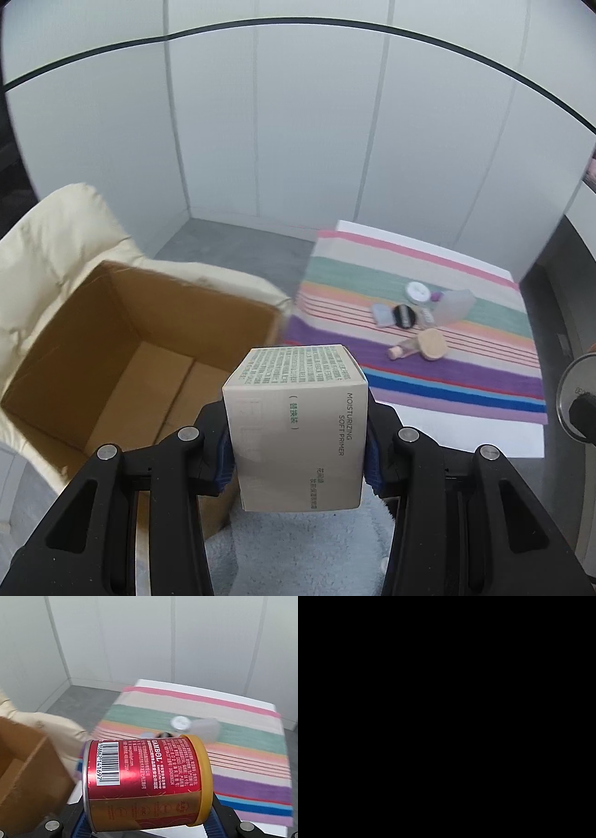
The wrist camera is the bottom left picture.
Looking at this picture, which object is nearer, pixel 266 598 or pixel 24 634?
pixel 266 598

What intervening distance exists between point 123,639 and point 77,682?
63.4 cm

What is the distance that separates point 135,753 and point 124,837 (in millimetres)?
917

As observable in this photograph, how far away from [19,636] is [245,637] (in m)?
1.397

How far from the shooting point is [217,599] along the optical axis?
34.91 inches

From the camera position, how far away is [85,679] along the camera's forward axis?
1.562 metres

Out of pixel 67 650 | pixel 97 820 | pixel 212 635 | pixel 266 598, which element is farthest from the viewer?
pixel 67 650

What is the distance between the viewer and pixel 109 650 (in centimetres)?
132.7

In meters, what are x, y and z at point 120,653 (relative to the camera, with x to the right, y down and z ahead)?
(-0.195, -0.448, 1.319)

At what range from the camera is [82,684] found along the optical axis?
161.0 centimetres

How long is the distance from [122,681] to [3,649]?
0.921 m

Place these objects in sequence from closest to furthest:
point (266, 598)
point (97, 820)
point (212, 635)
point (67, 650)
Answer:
point (97, 820) < point (266, 598) < point (212, 635) < point (67, 650)

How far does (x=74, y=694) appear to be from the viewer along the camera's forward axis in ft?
5.077

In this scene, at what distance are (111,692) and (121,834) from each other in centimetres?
107.0

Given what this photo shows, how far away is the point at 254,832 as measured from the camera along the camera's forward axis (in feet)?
0.212

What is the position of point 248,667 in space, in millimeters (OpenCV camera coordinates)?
(593, -310, 1040)

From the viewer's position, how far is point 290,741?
1.145 m

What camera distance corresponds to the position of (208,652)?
3.680 ft

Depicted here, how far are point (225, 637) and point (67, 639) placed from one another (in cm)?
110.9

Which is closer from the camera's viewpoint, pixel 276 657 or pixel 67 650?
pixel 276 657

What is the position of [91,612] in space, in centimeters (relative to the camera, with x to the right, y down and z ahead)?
(-36.9, -71.4, 113.2)

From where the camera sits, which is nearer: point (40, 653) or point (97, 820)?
point (97, 820)

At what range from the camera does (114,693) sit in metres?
1.551
